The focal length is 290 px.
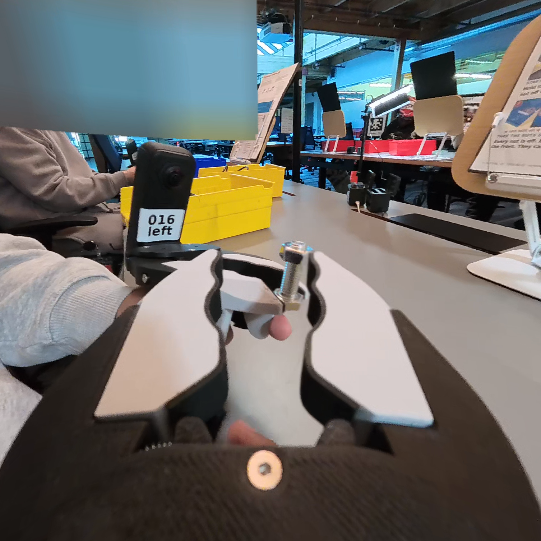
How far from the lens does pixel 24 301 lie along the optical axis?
0.259 metres

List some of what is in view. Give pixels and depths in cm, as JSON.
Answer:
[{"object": "nut", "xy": [291, 302], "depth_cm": 15.9}, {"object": "bolt", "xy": [290, 274], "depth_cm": 15.5}]

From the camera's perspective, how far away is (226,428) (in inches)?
8.76

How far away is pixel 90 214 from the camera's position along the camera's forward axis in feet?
3.407

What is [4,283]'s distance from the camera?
0.277 meters

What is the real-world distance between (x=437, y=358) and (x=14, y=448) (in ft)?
0.321

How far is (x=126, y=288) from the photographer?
0.268 metres

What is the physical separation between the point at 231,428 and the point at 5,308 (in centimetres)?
22.8

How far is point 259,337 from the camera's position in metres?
0.220

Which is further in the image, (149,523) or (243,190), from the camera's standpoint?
(243,190)

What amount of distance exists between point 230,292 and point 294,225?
558mm

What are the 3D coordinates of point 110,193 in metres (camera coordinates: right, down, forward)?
(-0.562, -0.271, 1.004)

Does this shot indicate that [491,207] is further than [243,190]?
Yes

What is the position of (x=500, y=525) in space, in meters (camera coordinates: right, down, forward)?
(0.038, 0.042, 0.049)

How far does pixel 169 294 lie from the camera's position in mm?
98

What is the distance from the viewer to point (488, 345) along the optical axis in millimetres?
298

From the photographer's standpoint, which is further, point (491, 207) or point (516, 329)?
point (491, 207)
